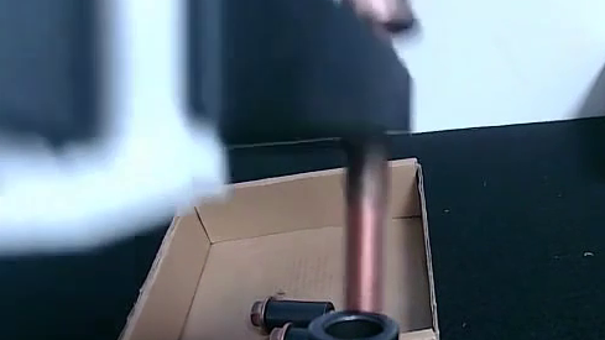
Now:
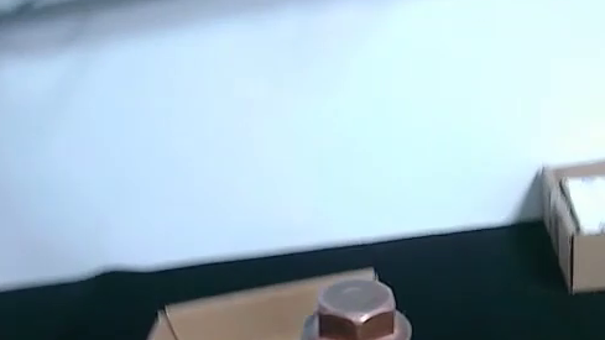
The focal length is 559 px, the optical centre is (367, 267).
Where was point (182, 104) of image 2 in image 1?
out of view
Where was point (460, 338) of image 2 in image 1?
[508, 238]
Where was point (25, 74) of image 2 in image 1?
out of view
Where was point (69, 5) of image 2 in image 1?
out of view
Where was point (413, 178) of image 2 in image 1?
[466, 60]
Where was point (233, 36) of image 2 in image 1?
out of view
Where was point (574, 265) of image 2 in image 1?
out of view
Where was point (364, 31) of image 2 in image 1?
out of view
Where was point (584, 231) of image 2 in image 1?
out of view
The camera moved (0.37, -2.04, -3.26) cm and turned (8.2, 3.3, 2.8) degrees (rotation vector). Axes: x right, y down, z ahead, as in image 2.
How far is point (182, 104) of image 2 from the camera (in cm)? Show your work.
In image 1: out of view, so can't triangulate
Depth ≈ 44.6 cm
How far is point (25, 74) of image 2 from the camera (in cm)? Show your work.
In image 1: out of view, so can't triangulate
Depth ≈ 43.5 cm
